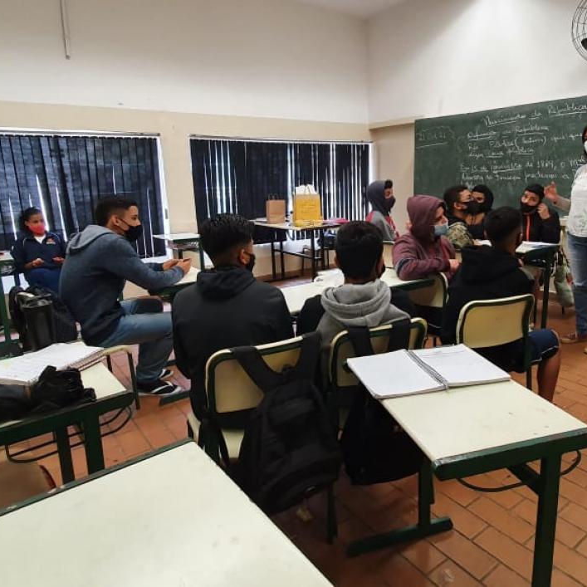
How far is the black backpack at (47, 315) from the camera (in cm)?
209.4
